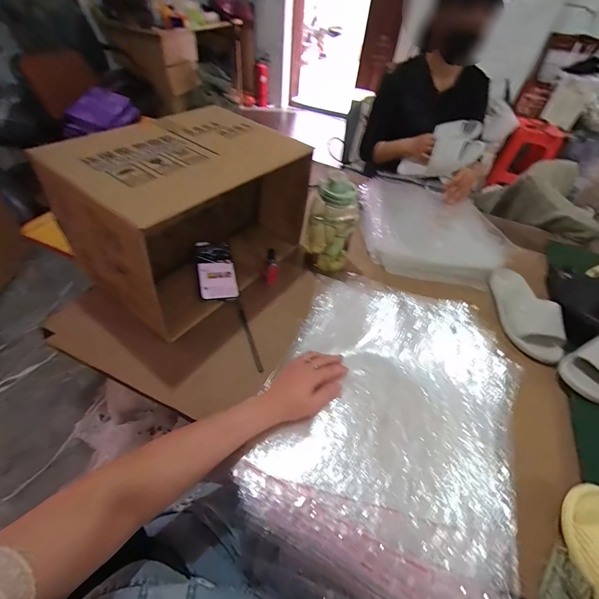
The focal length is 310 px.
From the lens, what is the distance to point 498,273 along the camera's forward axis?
29.91 inches

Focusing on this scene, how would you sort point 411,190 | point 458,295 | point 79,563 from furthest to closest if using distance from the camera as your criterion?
point 411,190 > point 458,295 > point 79,563

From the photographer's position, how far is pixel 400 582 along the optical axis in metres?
0.357

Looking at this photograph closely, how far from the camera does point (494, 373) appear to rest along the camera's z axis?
525 millimetres

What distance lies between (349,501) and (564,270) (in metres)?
0.769

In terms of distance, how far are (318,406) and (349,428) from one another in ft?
0.181

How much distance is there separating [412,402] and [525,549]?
22.4 centimetres

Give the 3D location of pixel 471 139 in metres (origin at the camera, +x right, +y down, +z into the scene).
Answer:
(0.540, -0.504, 0.976)

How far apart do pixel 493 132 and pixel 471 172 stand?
145.3 cm

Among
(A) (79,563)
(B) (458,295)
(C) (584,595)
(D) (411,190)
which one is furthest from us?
(D) (411,190)

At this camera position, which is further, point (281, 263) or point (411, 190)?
point (411, 190)

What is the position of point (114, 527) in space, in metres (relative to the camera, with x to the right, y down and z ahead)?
(-0.187, 0.231, 0.315)

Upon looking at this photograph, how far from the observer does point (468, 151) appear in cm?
97.7

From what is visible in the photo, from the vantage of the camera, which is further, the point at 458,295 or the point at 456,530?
the point at 458,295

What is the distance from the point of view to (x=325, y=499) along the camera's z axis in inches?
15.85

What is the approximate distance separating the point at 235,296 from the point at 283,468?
1.062 feet

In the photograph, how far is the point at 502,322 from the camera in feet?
2.216

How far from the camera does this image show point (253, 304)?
2.092 ft

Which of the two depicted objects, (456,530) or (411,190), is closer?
(456,530)

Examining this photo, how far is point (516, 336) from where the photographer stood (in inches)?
25.49

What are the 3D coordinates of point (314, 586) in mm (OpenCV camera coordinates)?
(19, 364, 393)

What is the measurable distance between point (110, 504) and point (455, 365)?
1.726 ft

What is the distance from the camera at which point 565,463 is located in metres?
0.503
